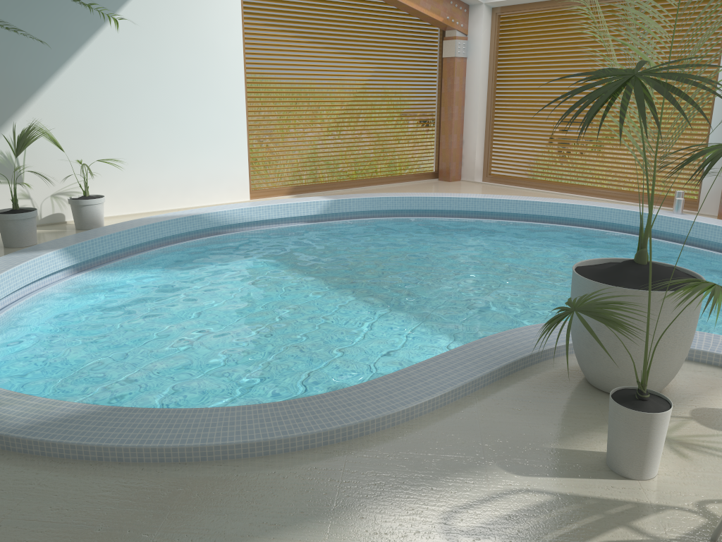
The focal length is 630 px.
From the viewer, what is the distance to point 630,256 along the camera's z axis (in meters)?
7.34

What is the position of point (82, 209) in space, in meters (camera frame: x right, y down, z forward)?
(-3.27, -0.72, 7.34)

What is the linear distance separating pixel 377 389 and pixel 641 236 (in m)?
1.61

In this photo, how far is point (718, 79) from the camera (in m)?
8.04

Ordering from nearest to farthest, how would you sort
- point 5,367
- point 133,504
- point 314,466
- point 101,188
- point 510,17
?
point 133,504 → point 314,466 → point 5,367 → point 101,188 → point 510,17

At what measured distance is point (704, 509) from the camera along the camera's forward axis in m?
2.46

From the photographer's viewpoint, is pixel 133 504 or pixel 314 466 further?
pixel 314 466

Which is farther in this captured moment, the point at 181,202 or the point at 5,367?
the point at 181,202

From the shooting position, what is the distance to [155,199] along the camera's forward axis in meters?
8.48

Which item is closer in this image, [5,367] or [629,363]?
[629,363]

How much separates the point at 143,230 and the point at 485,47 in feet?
22.5

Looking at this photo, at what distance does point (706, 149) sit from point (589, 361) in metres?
1.46

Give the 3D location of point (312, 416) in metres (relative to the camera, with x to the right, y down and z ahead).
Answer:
(-0.23, 0.70, 3.01)

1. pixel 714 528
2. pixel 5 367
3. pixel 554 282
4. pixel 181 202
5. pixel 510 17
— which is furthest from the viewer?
pixel 510 17

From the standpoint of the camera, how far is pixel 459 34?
11.0m

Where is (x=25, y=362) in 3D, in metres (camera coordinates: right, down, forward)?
(-2.36, 0.64, 4.40)

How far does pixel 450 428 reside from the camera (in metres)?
3.05

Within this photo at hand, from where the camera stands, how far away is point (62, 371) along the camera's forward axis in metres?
4.26

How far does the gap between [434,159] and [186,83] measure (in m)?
5.37

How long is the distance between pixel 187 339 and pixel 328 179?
12.4 metres

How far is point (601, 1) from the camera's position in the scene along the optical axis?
9.31 metres

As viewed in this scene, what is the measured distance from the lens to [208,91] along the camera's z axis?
28.3 feet

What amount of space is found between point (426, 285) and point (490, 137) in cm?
599
